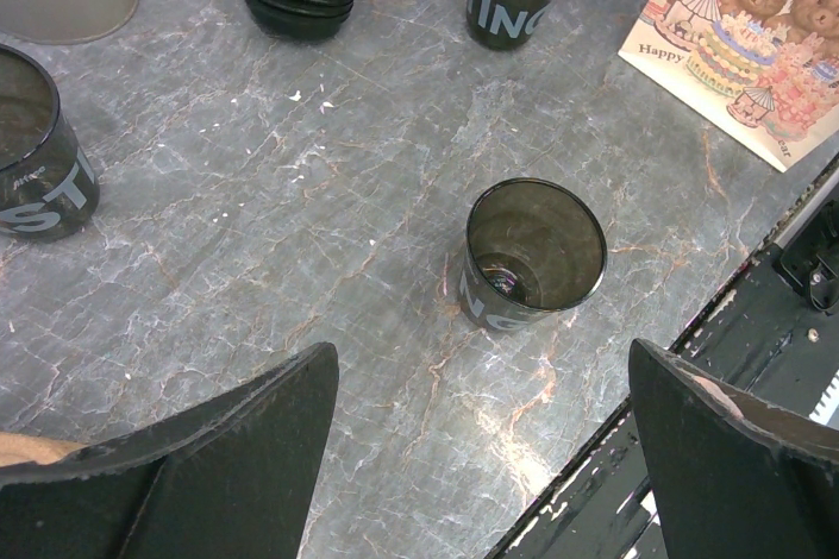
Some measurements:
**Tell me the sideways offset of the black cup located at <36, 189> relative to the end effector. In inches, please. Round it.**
It's 10 inches to the left.

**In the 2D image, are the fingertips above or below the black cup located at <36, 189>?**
In the 2D image, the fingertips are below the black cup located at <36, 189>.

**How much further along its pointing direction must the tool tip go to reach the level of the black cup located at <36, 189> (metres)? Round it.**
Looks like 0.14 metres.

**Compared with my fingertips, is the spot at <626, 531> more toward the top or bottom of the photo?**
The spot at <626, 531> is nearer the bottom of the photo than the fingertips.

